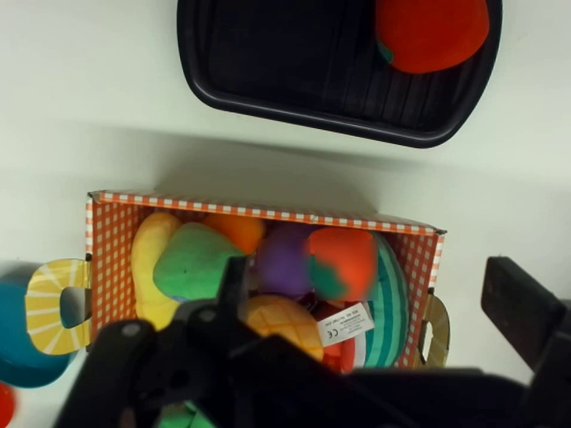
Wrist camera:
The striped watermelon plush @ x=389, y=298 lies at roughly 33.3 centimeters from the camera.
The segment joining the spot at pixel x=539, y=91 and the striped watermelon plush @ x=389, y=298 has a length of 24.0 centimeters.
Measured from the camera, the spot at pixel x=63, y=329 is 32.8 centimeters away.
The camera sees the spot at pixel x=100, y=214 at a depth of 32.5 centimeters.
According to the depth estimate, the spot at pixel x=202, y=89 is 36.5 centimeters from the camera.
